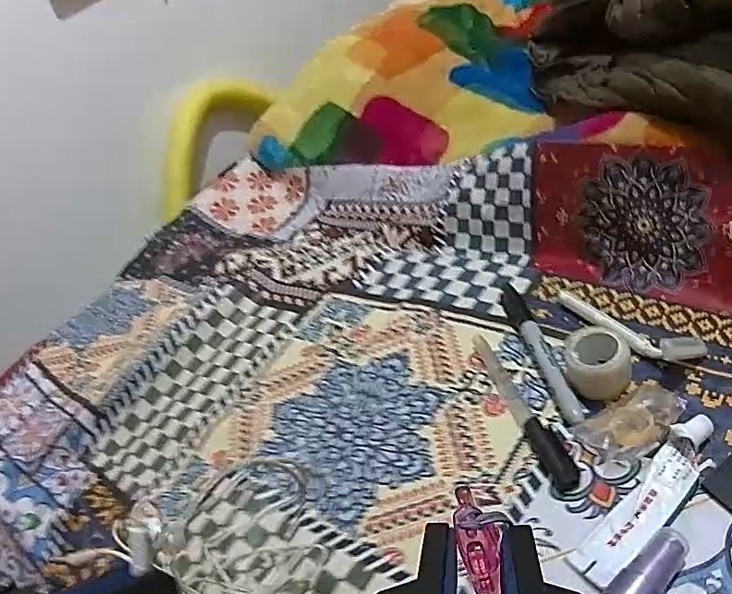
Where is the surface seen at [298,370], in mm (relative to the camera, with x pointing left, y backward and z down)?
(50, -421, 54)

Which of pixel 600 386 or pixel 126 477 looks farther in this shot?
pixel 126 477

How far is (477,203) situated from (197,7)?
1.141 m

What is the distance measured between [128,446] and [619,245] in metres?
0.434

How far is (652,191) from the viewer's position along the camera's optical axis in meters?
0.404

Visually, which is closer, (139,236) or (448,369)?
(448,369)

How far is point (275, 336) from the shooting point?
468mm

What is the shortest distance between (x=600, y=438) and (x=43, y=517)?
418 millimetres

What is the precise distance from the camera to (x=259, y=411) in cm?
40.2

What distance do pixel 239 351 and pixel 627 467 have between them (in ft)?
1.062

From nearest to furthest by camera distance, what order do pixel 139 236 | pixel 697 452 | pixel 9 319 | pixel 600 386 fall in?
pixel 697 452 → pixel 600 386 → pixel 9 319 → pixel 139 236

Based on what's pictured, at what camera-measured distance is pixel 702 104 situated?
354mm

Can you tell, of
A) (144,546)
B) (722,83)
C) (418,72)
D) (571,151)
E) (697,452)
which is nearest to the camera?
(144,546)

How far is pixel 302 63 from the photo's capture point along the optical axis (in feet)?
5.094

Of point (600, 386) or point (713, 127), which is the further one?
point (713, 127)

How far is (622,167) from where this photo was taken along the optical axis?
0.413 meters

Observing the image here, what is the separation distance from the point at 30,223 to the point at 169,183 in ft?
1.139

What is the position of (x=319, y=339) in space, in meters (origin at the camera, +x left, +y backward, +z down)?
(0.036, -0.443, 0.032)

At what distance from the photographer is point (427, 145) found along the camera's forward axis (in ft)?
2.120

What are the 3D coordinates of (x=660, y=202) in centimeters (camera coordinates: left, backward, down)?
(-22.6, -40.2, -8.2)

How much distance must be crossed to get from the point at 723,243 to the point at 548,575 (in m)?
0.283

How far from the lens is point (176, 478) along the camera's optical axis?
38.2cm

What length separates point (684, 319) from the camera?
315 mm
